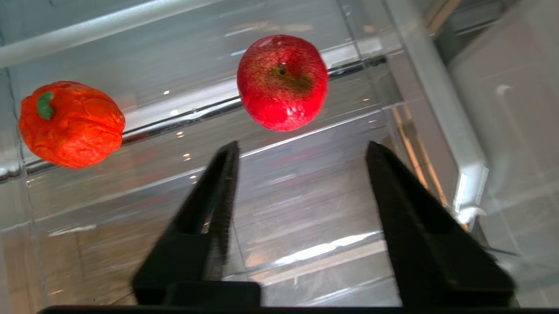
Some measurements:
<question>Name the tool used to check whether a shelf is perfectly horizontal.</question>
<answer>A spirit level</answer>
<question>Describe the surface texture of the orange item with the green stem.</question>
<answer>Its surface is bumpy and wrinkled.</answer>
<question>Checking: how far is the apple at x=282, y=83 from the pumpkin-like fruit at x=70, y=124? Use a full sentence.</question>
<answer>The apple at x=282, y=83 and the pumpkin-like fruit at x=70, y=124 are 187 millimetres apart.</answer>
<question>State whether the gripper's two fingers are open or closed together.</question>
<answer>The gripper's fingers are open, with a gap between them.</answer>
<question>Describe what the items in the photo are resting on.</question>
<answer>They are resting on a clear, see-through surface that looks like glass or plastic.</answer>
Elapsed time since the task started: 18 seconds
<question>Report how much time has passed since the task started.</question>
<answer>18 seconds have passed since the task started.</answer>
